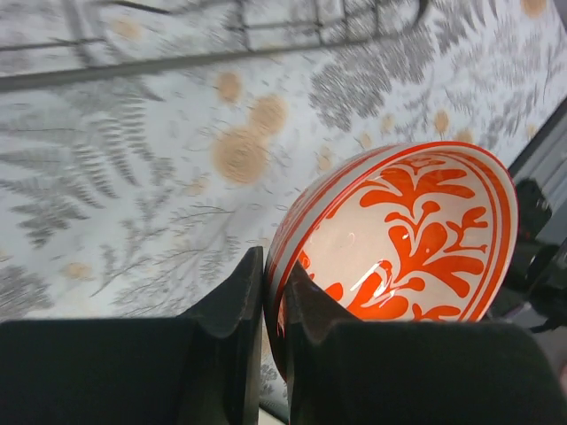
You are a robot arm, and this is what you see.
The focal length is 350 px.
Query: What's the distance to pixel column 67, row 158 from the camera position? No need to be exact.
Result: 24 centimetres
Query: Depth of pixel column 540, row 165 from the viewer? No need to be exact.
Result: 42 centimetres
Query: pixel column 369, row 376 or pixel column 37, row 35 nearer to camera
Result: pixel column 369, row 376
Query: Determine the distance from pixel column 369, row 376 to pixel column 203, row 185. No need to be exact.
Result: 26 centimetres
